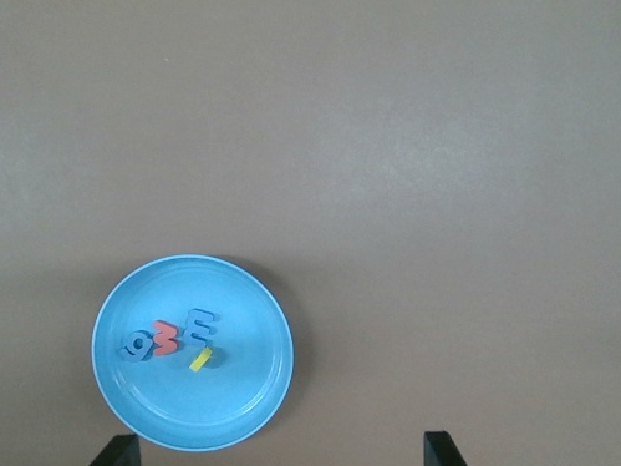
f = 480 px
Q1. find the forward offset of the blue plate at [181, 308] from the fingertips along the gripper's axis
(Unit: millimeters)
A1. Still 319 millimeters.

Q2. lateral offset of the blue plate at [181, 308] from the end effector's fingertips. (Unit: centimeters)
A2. Estimate: 12.1 centimeters to the left.

